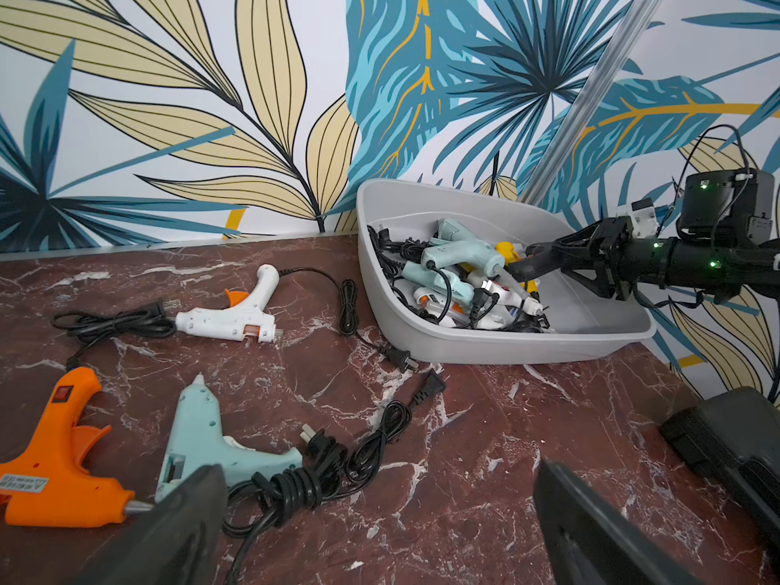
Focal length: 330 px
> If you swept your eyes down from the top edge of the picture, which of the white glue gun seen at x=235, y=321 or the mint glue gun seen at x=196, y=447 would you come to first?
the white glue gun
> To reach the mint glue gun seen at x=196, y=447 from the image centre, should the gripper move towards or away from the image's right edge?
away from
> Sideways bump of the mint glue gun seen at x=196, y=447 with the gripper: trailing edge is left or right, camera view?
right
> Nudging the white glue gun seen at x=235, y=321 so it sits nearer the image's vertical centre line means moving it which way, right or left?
right
